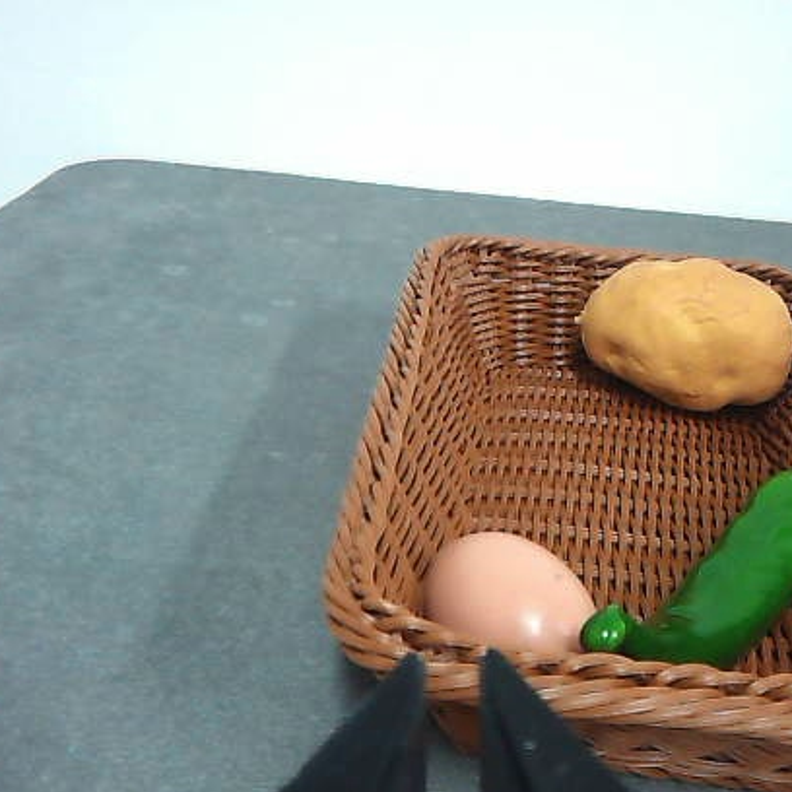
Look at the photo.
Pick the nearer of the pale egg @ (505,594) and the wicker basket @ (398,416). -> The pale egg is nearer.
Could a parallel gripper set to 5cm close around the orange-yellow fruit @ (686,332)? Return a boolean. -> false
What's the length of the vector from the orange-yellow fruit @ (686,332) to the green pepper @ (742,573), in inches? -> Around 5.3in.
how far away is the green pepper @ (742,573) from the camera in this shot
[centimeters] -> Around 27.4cm.
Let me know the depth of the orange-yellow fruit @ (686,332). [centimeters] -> Depth: 37.4cm.
